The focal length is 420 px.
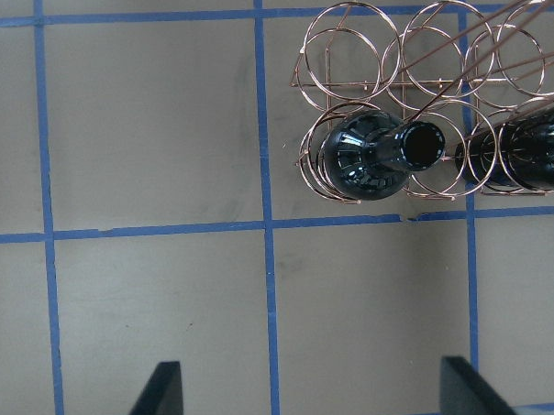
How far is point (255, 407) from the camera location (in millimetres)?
490

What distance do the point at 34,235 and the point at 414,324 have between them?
44.6 cm

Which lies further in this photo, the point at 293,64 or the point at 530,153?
the point at 293,64

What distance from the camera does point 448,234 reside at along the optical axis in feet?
1.629

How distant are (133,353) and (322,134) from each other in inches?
13.00

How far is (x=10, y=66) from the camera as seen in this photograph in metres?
0.468

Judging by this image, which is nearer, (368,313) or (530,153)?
(530,153)

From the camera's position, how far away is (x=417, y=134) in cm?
23.5

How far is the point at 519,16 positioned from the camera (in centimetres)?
49.6

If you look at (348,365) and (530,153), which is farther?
(348,365)

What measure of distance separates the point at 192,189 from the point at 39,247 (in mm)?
182

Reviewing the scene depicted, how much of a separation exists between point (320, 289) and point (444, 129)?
23.6 centimetres

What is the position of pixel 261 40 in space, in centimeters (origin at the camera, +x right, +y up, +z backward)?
(-1.7, 18.9, -48.1)

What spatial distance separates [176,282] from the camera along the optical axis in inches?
19.00

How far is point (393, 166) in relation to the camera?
262mm

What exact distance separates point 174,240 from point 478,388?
401mm

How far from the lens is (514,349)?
1.652 feet

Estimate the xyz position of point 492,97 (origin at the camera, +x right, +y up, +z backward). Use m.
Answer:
(0.253, 0.129, -0.496)

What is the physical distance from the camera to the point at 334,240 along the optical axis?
49.0 centimetres

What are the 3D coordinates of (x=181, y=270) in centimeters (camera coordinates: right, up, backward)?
(-10.9, -7.2, -48.3)

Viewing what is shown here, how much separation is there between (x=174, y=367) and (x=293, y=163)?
36.6 centimetres
